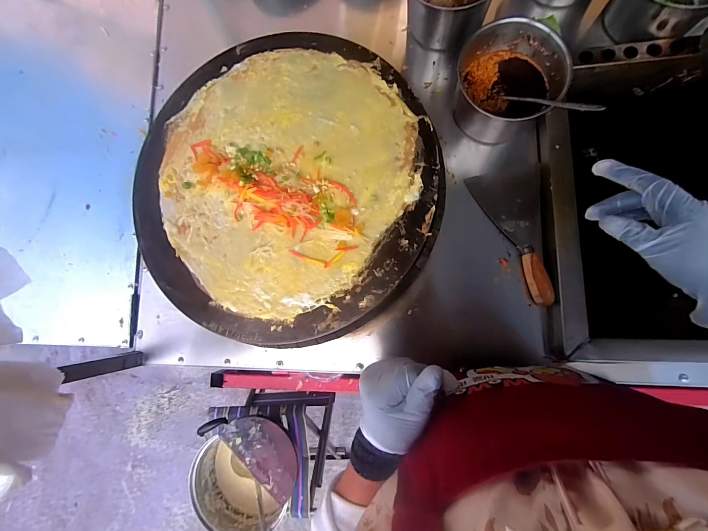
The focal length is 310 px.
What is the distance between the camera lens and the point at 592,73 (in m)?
0.481

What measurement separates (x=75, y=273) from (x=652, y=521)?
815mm

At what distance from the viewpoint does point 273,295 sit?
420 millimetres

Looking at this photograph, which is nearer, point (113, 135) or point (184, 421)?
point (113, 135)

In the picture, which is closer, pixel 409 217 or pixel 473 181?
pixel 409 217

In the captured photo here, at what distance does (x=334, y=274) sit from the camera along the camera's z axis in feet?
1.340

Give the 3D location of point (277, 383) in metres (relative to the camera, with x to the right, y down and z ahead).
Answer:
(-0.208, 0.319, 0.849)

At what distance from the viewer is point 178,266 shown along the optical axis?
44.4 cm

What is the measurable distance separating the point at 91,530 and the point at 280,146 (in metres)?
2.182

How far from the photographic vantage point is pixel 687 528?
0.153 m

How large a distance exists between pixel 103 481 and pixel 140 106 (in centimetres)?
186.5

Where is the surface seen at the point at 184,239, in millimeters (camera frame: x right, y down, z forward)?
(-241, -37, 448)

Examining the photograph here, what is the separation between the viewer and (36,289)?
0.593 m

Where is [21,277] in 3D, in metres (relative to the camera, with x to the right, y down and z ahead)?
(-0.358, 0.013, 0.339)

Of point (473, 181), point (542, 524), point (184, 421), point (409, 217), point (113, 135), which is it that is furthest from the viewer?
point (184, 421)

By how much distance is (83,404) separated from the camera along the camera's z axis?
5.215 feet

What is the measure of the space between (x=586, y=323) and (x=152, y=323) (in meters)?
0.698

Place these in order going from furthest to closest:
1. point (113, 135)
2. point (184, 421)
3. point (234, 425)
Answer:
1. point (184, 421)
2. point (234, 425)
3. point (113, 135)

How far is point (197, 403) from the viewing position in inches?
58.96

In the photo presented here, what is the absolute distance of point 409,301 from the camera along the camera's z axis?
19.23 inches

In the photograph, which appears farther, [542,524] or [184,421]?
[184,421]

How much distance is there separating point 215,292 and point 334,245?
17.9 centimetres

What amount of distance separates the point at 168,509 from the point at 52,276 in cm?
147.8
